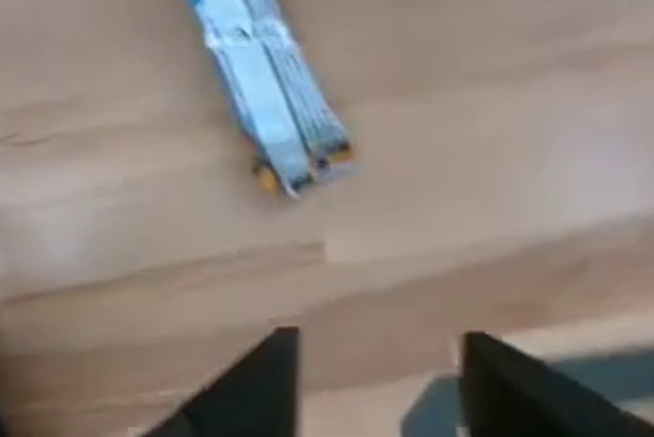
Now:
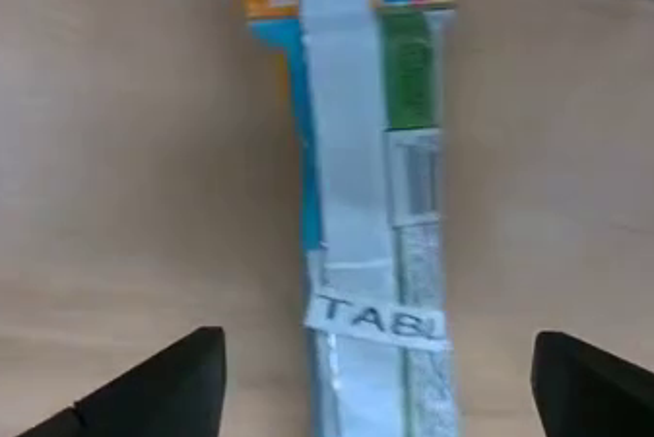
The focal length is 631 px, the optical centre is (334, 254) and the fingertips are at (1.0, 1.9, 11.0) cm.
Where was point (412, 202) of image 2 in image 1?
out of view
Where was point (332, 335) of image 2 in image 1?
[223, 49]
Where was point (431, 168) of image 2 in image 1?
out of view
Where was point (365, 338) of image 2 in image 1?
[242, 46]
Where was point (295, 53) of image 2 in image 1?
out of view
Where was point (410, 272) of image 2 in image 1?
[253, 1]
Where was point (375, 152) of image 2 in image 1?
out of view
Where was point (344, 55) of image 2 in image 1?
out of view
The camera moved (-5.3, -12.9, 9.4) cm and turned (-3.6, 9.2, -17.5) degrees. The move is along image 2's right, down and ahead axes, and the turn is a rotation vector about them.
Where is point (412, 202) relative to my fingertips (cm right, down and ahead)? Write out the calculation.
In image 1: out of view, so can't triangulate
Depth by eye ≈ 13.9 cm
Right of the camera = (x − centre x) × depth / focal length = (412 − 334) × 13.9 / 631 = 1.7 cm
Down from the camera = (y − centre y) × depth / focal length = (202 − 254) × 13.9 / 631 = -1.1 cm
Offset = (right, down, depth) − fingertips = (1.7, -1.1, 13.9) − (1.0, 1.9, 11.0) = (0.7, -3.0, 2.9) cm
Would closing now pinch that exact spot? no
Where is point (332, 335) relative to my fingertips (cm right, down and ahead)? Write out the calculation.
In image 1: (223, 49)
Lens distortion: small
With the camera's turn undone = (223, 49) rotated by (3.6, -9.2, 17.5) degrees = (191, -45)
Parallax in y = -45 − 335 = -380 px
Pixels from centre = -45 − 254 = -299 px
Depth = (focal length × move down − pixels from centre × move ahead) / parallax = (631 × (-12.9) − (-299) × 9.4) / (-380) = (-8139.9 − (-2810.6)) / (-380) = -5329.3 / (-380) = 14.0 cm
Right of the camera = (x − centre x) × depth / focal length = (332 − 334) × 14.0 / 631 = 0.0 cm
Down from the camera = (y − centre y) × depth / focal length = (335 − 254) × 14.0 / 631 = 1.8 cm
Offset = (right, down, depth) − fingertips = (0.0, 1.8, 14.0) − (1.0, 1.9, 11.0) = (-1.0, -0.1, 3.0) cm
Would closing now pinch that exact spot? no
